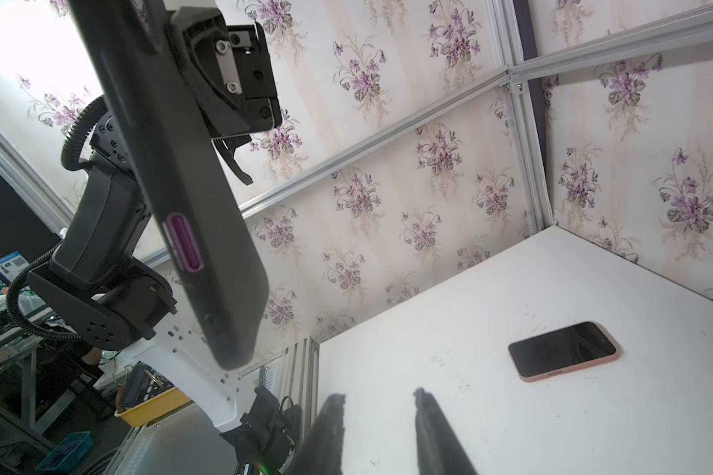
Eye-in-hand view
For a two-finger grasp, how wide is the phone at (568, 349)?
Options: 1.8 cm | 7.0 cm | 3.6 cm | 13.7 cm
7.0 cm
Say the depth of the phone at (568, 349).
Options: 95.8 cm | 67.7 cm | 47.9 cm | 33.8 cm
47.9 cm
